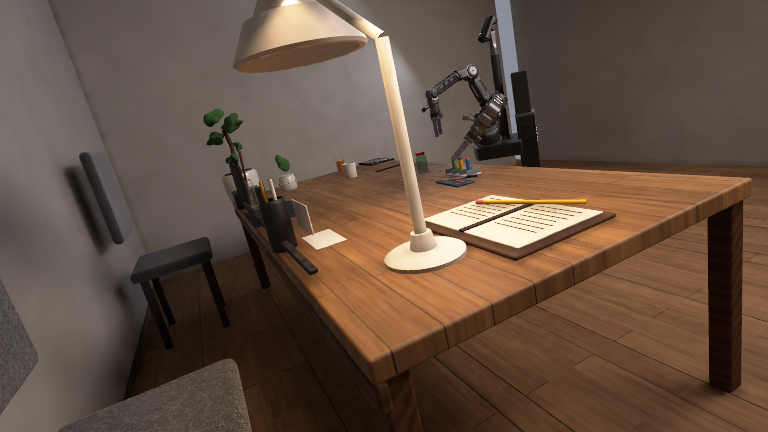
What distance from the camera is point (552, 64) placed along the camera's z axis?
518.2 centimetres

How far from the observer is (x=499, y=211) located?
1363mm

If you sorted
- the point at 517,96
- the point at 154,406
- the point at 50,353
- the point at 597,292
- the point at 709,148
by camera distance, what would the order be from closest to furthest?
the point at 154,406 → the point at 50,353 → the point at 597,292 → the point at 517,96 → the point at 709,148

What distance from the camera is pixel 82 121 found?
127.43 inches

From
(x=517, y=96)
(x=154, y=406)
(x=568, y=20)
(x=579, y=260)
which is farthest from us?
(x=568, y=20)

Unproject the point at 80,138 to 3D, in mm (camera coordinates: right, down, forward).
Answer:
(-2227, -569, 2999)

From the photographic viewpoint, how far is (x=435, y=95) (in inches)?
104.06

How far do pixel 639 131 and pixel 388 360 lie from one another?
4761 millimetres

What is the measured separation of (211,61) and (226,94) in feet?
1.085

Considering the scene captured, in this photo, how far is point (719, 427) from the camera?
4.255 feet

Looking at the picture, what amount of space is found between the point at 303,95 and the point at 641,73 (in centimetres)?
356.4

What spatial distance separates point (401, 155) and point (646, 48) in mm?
4285

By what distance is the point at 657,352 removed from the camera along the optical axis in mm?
1672

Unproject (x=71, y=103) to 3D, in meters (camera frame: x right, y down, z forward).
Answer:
(-2.354, -0.847, 3.080)

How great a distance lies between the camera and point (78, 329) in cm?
184.0

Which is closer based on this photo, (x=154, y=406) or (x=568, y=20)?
(x=154, y=406)

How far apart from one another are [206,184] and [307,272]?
344.0 cm

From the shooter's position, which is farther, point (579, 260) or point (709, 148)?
point (709, 148)

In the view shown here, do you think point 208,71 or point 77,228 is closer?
point 77,228

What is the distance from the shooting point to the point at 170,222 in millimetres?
4080

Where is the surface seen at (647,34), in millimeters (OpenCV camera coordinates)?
(2634, -1814, 4086)

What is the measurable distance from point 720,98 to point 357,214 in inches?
150.39

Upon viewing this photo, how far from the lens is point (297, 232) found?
1.767m
